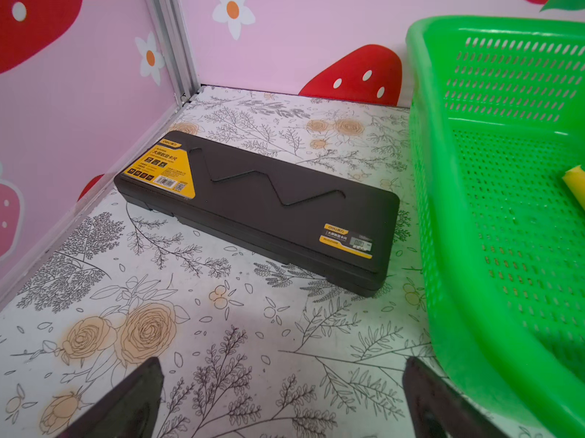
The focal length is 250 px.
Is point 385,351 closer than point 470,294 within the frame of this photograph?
No

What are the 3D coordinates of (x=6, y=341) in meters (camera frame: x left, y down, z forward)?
(0.195, 0.078, 0.157)

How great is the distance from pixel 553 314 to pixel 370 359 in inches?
5.12

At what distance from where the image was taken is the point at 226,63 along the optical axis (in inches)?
16.09

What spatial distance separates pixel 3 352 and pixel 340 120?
14.61 inches

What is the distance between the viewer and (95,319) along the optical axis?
0.547 feet

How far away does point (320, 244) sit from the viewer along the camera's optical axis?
0.576 feet

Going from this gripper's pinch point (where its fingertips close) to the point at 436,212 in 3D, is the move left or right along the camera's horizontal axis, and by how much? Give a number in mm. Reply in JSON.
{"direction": "right", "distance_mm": 62}

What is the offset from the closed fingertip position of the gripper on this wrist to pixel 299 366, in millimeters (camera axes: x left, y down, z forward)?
(-8, 32, 59)

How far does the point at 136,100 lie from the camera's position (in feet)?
1.139

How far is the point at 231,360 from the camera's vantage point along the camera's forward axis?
152 millimetres

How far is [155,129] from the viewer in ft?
1.266

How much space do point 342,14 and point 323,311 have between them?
0.357m

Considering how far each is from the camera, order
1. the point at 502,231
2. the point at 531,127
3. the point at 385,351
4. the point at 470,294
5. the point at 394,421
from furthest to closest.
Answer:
the point at 531,127, the point at 502,231, the point at 385,351, the point at 394,421, the point at 470,294

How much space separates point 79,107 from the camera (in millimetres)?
274

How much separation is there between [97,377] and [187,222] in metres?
0.117

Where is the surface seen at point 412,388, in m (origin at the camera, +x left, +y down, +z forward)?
(-0.042, 0.057, 0.086)

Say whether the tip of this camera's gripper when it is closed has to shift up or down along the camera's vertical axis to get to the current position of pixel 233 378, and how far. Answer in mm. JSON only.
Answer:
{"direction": "down", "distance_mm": 37}

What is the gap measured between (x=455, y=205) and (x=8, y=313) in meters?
0.287

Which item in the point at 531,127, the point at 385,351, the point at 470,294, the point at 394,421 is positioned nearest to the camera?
the point at 470,294

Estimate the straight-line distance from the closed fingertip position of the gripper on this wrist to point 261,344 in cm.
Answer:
7.3

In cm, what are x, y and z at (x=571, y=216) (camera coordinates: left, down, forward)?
(-24.6, -0.2, 22.6)

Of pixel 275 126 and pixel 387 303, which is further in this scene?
pixel 275 126

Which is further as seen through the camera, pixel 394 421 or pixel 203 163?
pixel 203 163

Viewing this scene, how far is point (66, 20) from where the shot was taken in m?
0.252

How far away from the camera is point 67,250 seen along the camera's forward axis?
0.665ft
